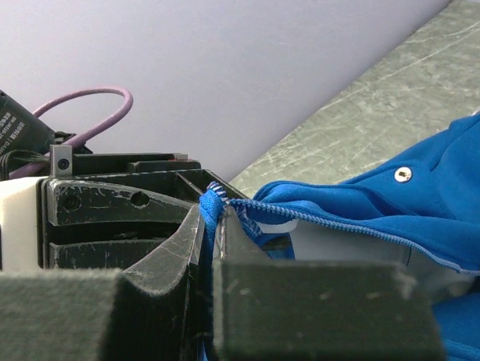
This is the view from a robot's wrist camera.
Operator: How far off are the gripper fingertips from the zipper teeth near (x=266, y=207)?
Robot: 0.038 m away.
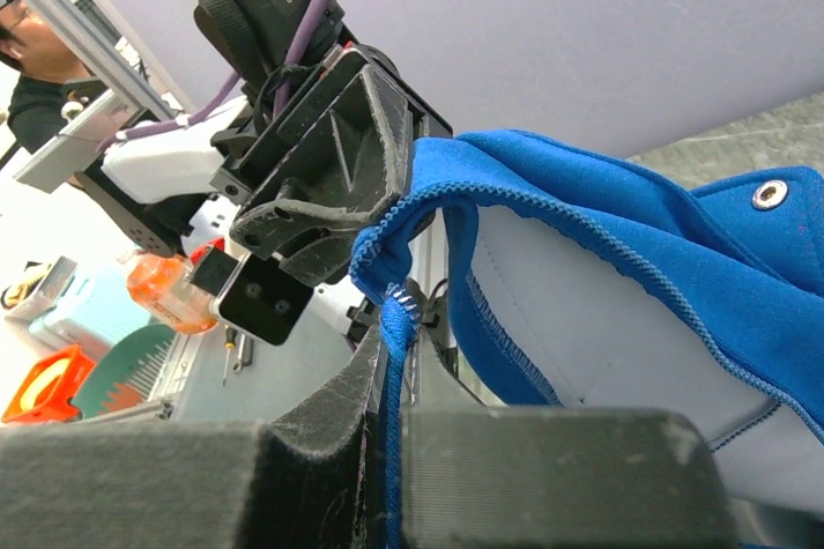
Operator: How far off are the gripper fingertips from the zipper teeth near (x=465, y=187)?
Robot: 0.047 m away.
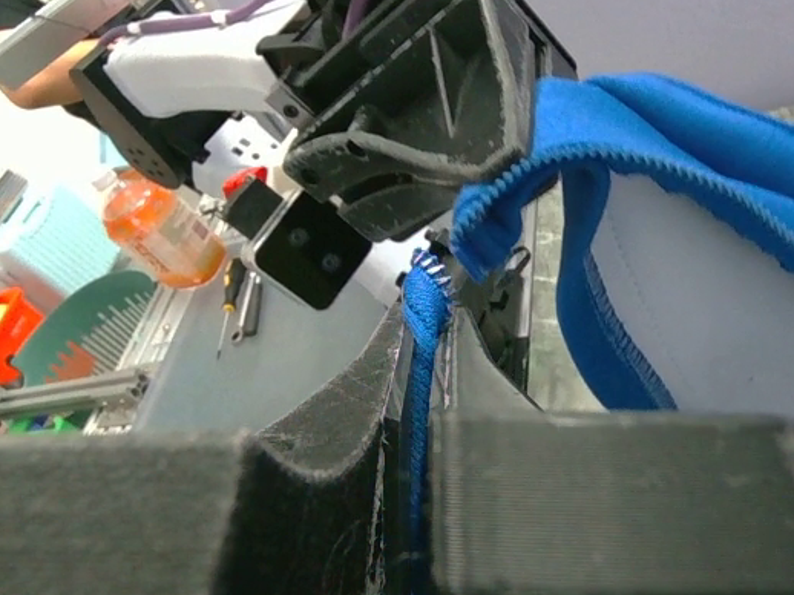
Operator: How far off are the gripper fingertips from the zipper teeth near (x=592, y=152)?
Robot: 0.055 m away.
